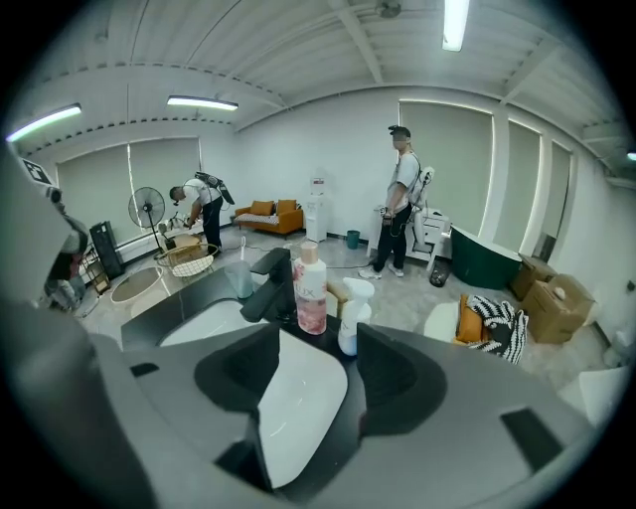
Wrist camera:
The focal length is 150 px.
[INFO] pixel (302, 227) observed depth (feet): 10.8
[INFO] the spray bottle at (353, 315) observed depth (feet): 0.8
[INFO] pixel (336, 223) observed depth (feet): 9.3
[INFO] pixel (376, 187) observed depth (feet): 7.4
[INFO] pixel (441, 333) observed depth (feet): 2.4
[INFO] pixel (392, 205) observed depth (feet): 4.4
